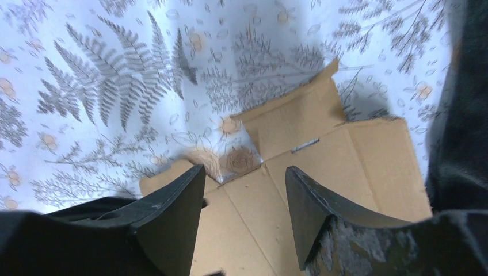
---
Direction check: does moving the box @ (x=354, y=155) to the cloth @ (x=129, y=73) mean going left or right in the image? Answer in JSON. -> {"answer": "left"}
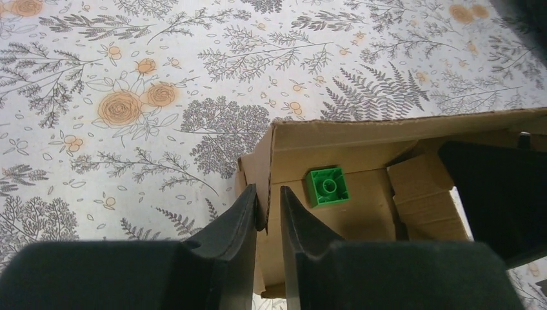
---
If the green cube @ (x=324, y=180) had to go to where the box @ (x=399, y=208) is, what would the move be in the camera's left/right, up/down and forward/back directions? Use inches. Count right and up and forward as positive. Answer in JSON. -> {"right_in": 3.0, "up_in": -1.1, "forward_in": 0.6}
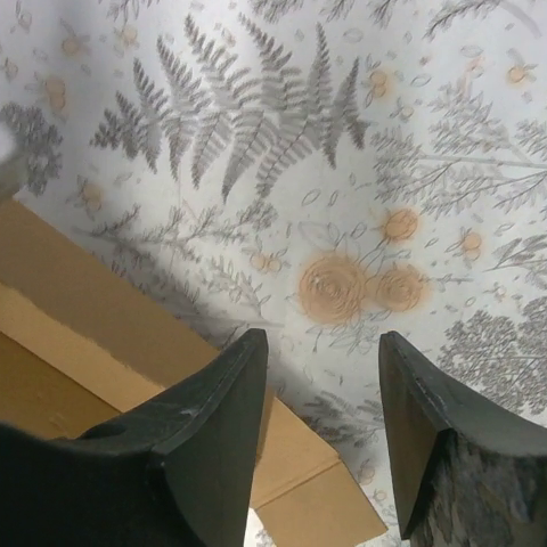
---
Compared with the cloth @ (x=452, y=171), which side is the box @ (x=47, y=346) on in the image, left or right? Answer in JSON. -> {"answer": "left"}
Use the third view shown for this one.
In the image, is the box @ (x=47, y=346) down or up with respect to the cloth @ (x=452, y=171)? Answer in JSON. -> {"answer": "down"}
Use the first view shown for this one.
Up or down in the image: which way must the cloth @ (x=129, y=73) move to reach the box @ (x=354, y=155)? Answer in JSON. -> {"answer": "down"}
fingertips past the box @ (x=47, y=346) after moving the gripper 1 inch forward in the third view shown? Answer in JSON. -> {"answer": false}
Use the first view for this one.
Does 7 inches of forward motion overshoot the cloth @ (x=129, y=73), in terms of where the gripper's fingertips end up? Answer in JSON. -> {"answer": true}
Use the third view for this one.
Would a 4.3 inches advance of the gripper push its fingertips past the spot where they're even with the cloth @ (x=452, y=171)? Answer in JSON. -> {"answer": false}
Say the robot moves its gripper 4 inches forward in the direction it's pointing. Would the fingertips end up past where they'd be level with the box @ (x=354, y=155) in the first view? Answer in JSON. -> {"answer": true}
